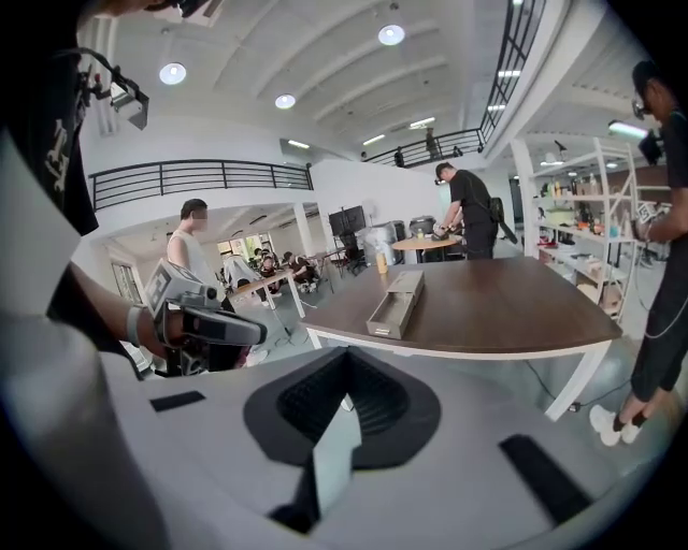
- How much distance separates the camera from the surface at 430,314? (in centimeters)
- About 53.9 cm.
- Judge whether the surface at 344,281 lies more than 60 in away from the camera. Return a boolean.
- True
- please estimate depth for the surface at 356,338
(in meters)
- About 0.555 m.
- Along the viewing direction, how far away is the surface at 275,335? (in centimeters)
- About 205.6 cm.
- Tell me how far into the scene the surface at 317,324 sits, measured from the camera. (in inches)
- About 25.8 in.
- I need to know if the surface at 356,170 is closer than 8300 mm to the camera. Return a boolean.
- True
